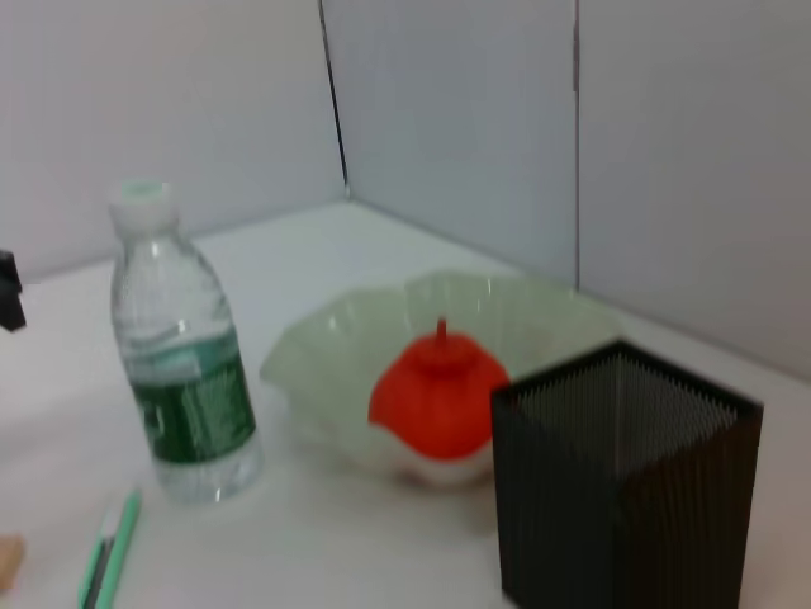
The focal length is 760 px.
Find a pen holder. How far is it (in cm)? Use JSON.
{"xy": [626, 457], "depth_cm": 34.6}
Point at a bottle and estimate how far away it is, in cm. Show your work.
Location: (172, 324)
Endpoints: (138, 183), (217, 500)
Apparent size = √((217 − 138)² + (500 − 183)²) = 327 px
Actual size ≈ 17.6 cm
Depth = focal length × actual size / apparent size = 760 × 17.6 / 327 = 40.9 cm
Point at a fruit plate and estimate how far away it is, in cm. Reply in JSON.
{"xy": [327, 360], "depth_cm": 50.4}
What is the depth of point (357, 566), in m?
0.374
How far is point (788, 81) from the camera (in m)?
0.428
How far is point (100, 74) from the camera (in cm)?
75.9
